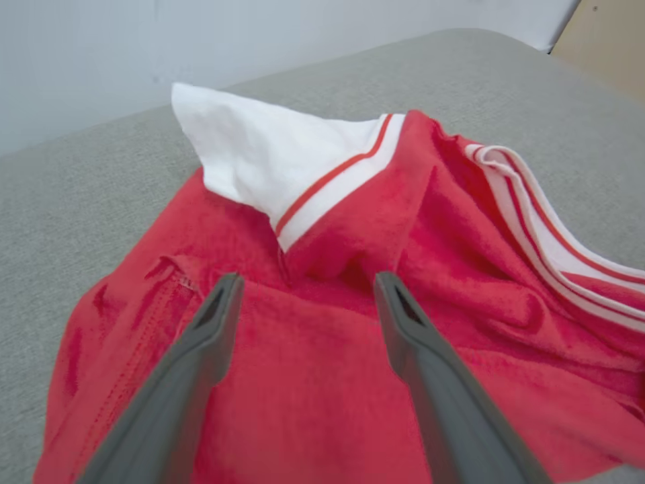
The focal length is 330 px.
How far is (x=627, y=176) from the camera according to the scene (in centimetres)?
28.5

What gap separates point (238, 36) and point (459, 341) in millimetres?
541

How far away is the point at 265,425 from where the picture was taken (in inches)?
5.10

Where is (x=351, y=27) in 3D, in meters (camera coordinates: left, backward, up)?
(-0.056, -0.615, 0.407)

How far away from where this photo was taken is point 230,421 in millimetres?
129

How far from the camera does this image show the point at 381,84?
1.133 feet

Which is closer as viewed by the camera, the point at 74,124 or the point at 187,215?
the point at 187,215

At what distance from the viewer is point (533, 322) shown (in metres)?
0.155

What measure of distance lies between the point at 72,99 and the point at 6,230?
1.135 feet

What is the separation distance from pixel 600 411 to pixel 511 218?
0.284 feet

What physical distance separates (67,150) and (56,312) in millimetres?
154

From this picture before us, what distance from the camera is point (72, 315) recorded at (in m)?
0.143

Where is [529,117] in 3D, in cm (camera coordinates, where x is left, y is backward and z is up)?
(-20.1, -32.9, 12.2)

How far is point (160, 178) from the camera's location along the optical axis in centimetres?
21.6

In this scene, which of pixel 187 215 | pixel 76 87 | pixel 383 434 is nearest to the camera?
pixel 383 434

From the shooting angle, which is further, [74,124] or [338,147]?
[74,124]

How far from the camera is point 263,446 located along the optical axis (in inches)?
4.94

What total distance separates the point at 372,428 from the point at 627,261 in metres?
0.206

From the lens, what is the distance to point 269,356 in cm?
14.4

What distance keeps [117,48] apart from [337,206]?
46.3cm

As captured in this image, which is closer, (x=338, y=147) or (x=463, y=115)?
(x=338, y=147)

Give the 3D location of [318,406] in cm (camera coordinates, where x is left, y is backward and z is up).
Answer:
(0.2, -13.5, -6.6)

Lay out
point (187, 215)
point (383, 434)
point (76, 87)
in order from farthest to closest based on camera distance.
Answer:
point (76, 87)
point (187, 215)
point (383, 434)
